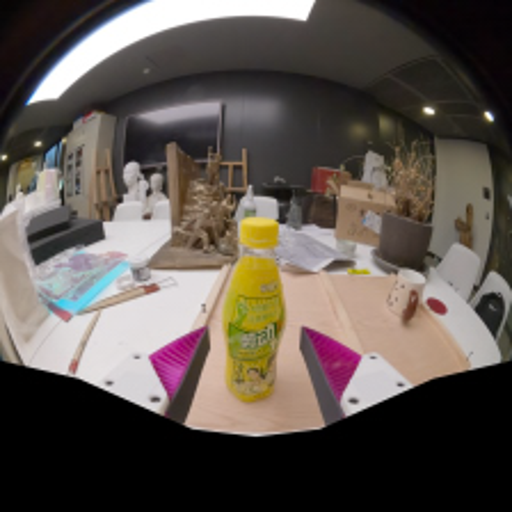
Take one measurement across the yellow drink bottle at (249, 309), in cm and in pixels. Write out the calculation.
Real span ≈ 5.2 cm
Edge pixels: (225, 309), (284, 309)
Span in pixels = 284 - 225 = 59 px
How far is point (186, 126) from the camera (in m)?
2.099
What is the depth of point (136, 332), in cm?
31.2
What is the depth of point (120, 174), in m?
2.360
